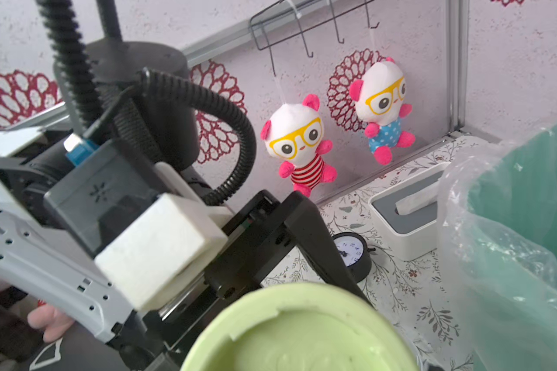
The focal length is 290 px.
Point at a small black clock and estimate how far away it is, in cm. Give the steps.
Position in the image: (351, 245)
Opposite edges: (346, 232), (367, 274)
Span in the image = sqrt((367 - 346)^2 + (274 - 232)^2) = 47 px
True span ≈ 8.2 cm
Distance = focal length * true span / span in the image = 290 * 8.2 / 47 = 50.6 cm
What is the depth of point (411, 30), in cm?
64.2
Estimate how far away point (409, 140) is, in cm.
70.0
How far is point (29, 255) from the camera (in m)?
0.344
